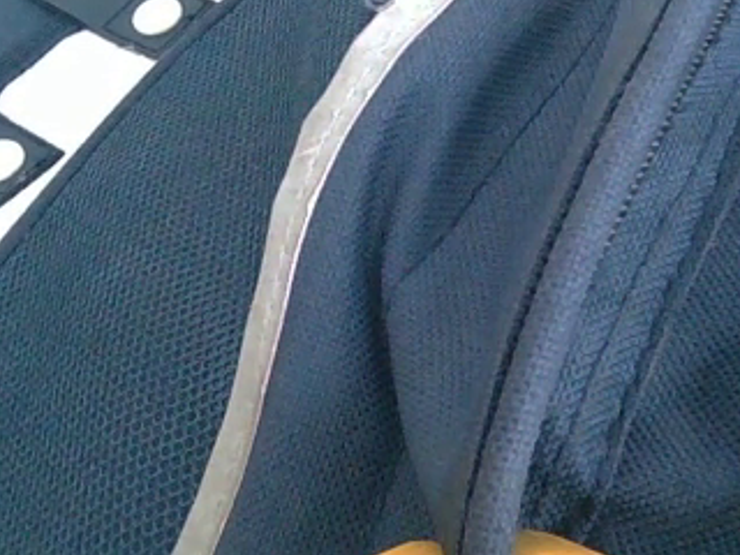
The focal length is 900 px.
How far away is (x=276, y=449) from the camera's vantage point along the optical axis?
0.124 m

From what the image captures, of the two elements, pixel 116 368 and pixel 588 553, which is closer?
pixel 588 553

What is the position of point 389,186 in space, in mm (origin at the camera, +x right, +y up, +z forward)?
(3, 13, 124)

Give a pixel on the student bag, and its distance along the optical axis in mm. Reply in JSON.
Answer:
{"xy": [197, 301], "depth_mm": 153}

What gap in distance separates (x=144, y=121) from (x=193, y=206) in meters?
0.024

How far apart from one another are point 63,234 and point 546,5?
0.318 ft

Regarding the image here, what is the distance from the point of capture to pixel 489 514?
0.263 ft

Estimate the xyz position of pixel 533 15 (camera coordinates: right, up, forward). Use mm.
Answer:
(23, 38, 127)

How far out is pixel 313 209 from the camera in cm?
12.2

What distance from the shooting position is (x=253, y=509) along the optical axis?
12.4 centimetres

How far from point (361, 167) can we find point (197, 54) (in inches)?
2.66

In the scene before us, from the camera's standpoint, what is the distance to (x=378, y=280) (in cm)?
12.4

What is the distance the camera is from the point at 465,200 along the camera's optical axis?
119 millimetres

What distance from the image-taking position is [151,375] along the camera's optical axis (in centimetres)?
15.0

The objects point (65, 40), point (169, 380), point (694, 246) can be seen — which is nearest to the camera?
point (694, 246)

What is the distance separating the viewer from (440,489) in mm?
89

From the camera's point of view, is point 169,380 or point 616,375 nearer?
point 616,375

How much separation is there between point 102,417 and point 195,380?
17 millimetres
